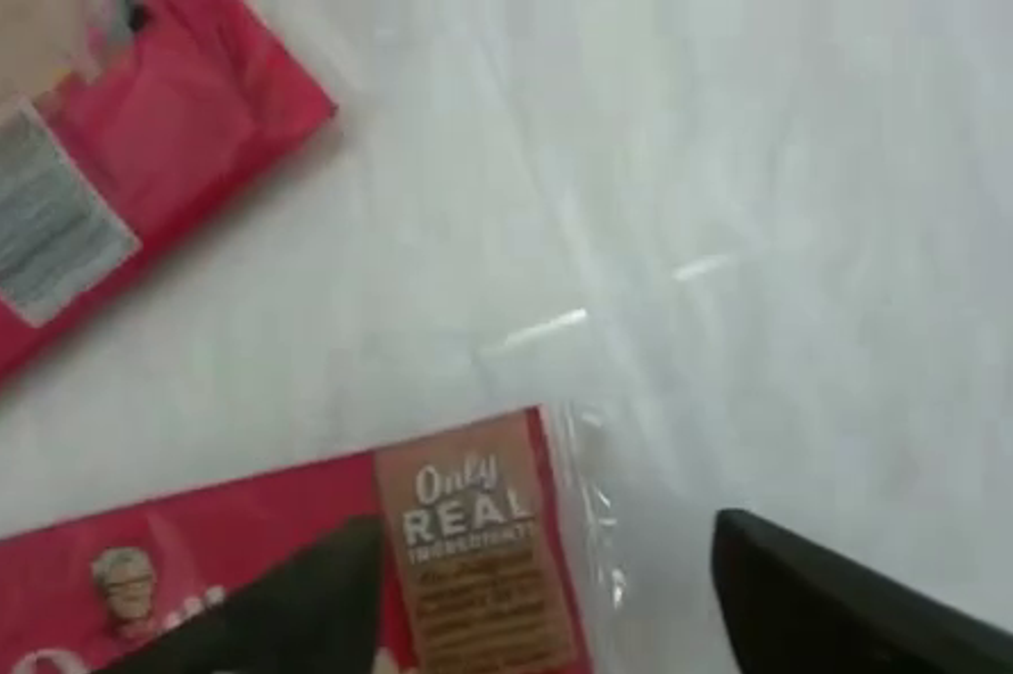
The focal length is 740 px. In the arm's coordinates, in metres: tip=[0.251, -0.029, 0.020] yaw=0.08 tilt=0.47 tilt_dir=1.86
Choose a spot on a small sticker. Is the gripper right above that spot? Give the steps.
Small sticker: at (463, 502)
Going straight down, the gripper lands at: (546, 534)
Offset right in the image ≈ -0.014 m
Offset up in the image ≈ 0.005 m
Image right, in the arm's axes = (cos(yaw), sin(yaw)) = (cos(0.08), sin(0.08)) = (0.997, 0.080)
Image up, in the arm's axes = (-sin(yaw), cos(yaw)) = (-0.080, 0.997)
Move = offset right · image right + offset up · image up = -0.014 · (0.997, 0.080) + 0.005 · (-0.080, 0.997) = (-0.014, 0.004) m
New position = tip + move = (0.251, -0.029) + (-0.014, 0.004) = (0.237, -0.025) m
Length of the move = √((-0.014)² + 0.004²) = 0.015 m
Lined up (within 0.02 m)? 0.015 < 0.02, so yes
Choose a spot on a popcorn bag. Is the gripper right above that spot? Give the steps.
Popcorn bag: at (58, 611)
Going straight down, the gripper lands at: (546, 534)
Offset right in the image ≈ -0.083 m
Offset up in the image ≈ -0.013 m
Image right, in the arm's axes = (cos(yaw), sin(yaw)) = (cos(0.08), sin(0.08)) = (0.997, 0.080)
Image up, in the arm's axes = (-sin(yaw), cos(yaw)) = (-0.080, 0.997)
Move = offset right · image right + offset up · image up = -0.083 · (0.997, 0.080) + (-0.013) · (-0.080, 0.997) = (-0.082, -0.020) m
New position = tip + move = (0.251, -0.029) + (-0.082, -0.020) = (0.169, -0.049) m
Length of the move = √((-0.082)² + (-0.020)²) = 0.084 m
Lined up (within 0.02 m)? 0.084 ≥ 0.02, so no
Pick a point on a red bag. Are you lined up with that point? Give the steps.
Red bag: at (7, 219)
Going straight down, the gripper lands at: (546, 534)
Offset right in the image ≈ -0.098 m
Offset up in the image ≈ 0.056 m
Image right, in the arm's axes = (cos(yaw), sin(yaw)) = (cos(0.08), sin(0.08)) = (0.997, 0.080)
Image up, in the arm's axes = (-sin(yaw), cos(yaw)) = (-0.080, 0.997)
Move = offset right · image right + offset up · image up = -0.098 · (0.997, 0.080) + 0.056 · (-0.080, 0.997) = (-0.102, 0.048) m
New position = tip + move = (0.251, -0.029) + (-0.102, 0.048) = (0.149, 0.019) m
Length of the move = √((-0.102)² + 0.048²) = 0.113 m
Lined up (within 0.02 m)? 0.113 ≥ 0.02, so no
